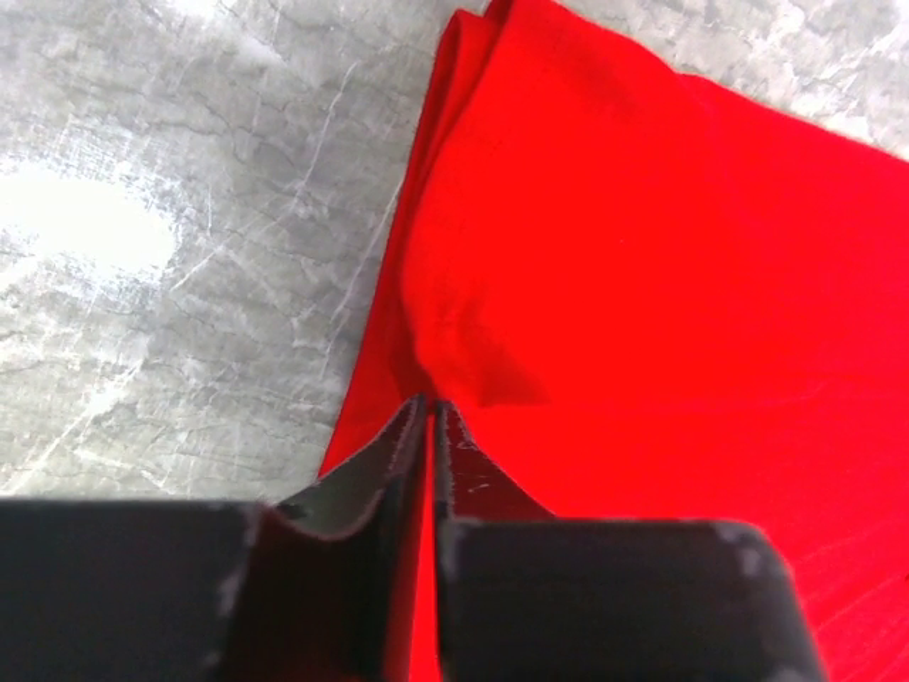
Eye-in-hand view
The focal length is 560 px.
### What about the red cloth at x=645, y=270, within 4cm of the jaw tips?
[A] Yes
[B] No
B

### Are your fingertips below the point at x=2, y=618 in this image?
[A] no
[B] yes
A

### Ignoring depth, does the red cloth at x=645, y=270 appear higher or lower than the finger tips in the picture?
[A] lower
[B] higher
B

